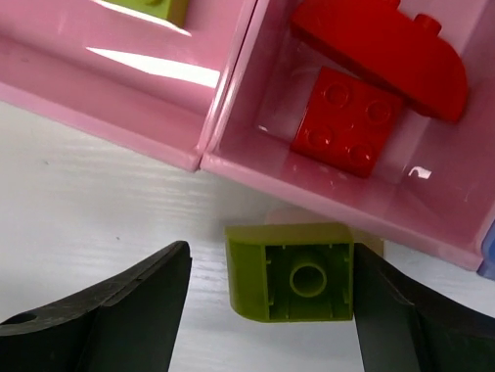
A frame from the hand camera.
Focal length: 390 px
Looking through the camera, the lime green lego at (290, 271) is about 13.5 cm away.
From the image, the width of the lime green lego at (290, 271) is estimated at 4.3 cm.
